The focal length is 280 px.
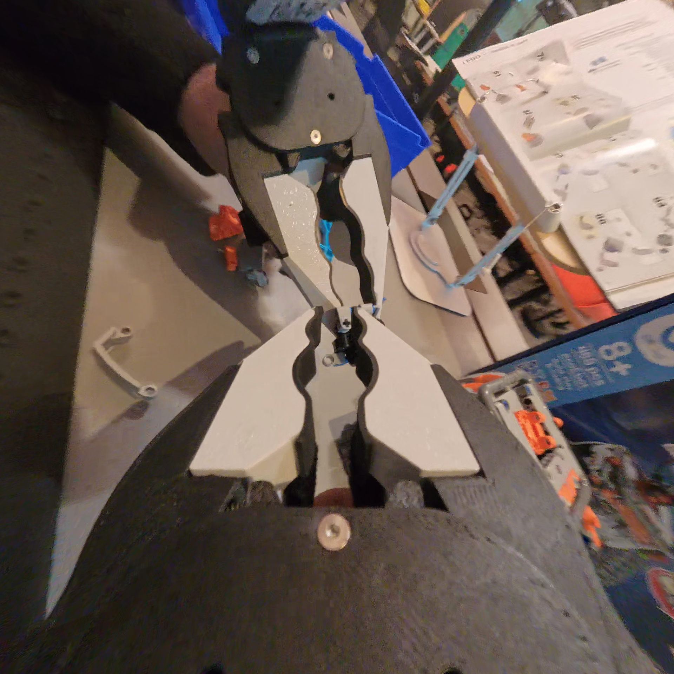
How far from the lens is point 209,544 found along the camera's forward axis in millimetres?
48

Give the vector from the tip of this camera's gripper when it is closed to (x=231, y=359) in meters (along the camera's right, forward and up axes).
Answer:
(-0.081, 0.063, -0.032)

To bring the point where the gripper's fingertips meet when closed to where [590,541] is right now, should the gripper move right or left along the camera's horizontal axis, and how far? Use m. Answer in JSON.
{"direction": "right", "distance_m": 0.186}

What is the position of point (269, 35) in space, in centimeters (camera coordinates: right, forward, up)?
(-3.2, 13.5, 14.4)

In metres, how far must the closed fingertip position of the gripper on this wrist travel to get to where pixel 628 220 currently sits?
0.348

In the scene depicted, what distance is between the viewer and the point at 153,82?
191 mm

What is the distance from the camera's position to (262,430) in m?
0.072

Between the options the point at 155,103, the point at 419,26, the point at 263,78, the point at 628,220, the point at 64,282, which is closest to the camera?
the point at 263,78

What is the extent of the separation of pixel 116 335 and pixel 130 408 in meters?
0.044

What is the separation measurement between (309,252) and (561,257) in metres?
0.290

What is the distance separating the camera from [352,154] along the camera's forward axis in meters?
0.164

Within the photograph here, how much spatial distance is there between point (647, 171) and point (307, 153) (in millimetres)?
387

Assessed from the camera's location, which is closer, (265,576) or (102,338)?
(265,576)

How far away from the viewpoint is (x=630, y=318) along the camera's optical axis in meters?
0.260

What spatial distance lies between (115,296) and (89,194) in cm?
7.8

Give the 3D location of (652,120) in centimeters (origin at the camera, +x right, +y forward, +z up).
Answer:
(36.6, 32.7, 25.1)

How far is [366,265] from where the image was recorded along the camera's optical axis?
7.00 inches

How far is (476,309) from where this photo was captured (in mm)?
512

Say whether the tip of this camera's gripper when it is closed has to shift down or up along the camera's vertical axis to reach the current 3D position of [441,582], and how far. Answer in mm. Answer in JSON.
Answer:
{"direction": "down", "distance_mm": 53}

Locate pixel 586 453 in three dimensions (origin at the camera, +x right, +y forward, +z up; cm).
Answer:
(24.8, 28.2, -11.6)

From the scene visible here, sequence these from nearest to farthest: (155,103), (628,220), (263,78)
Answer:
(263,78), (155,103), (628,220)

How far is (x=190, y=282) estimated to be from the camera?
0.734 ft

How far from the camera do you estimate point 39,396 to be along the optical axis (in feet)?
0.447

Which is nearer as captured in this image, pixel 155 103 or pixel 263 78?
pixel 263 78

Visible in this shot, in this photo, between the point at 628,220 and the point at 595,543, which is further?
the point at 628,220

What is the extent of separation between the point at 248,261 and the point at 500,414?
0.230 m

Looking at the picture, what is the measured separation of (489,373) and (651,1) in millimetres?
603
